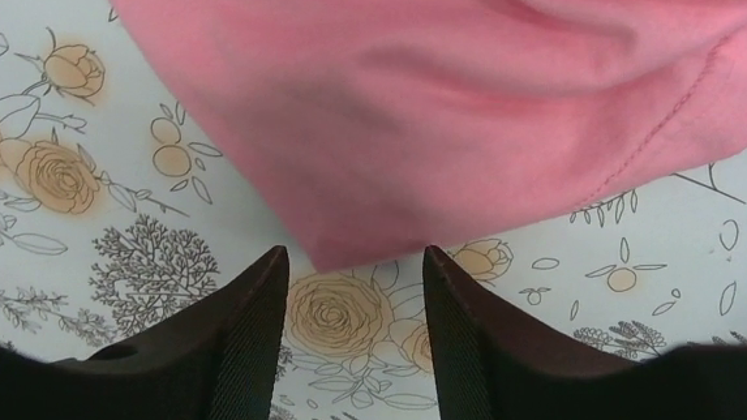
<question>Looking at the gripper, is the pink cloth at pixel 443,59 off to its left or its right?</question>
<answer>Horizontally, the pink cloth at pixel 443,59 is offset from the gripper to the right.</answer>
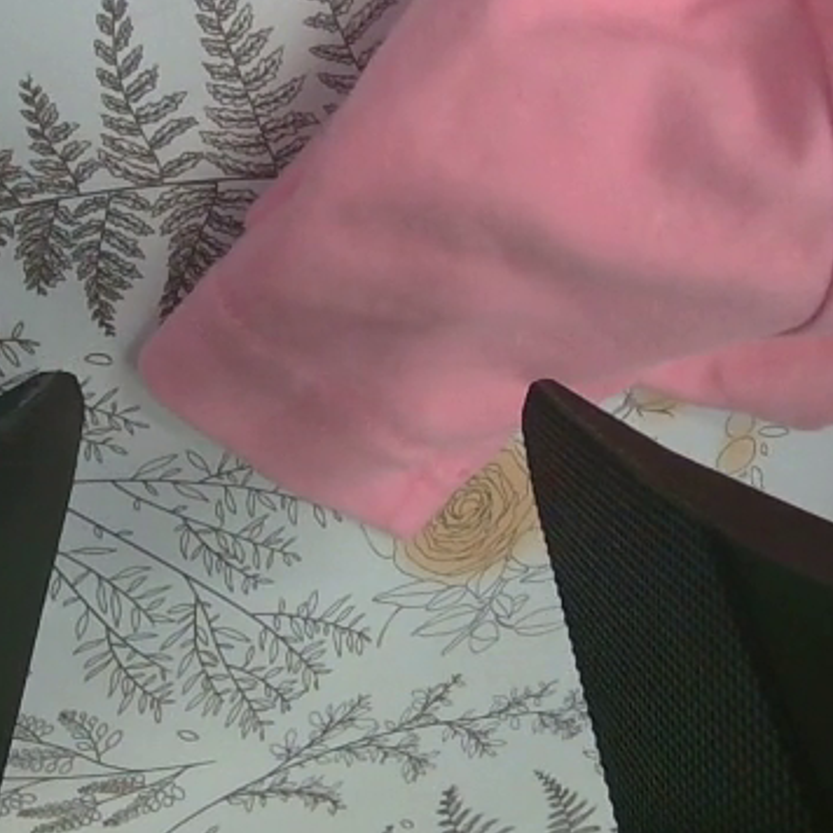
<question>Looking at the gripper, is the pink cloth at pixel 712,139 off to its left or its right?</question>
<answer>Horizontally, the pink cloth at pixel 712,139 is offset from the gripper to the right.</answer>
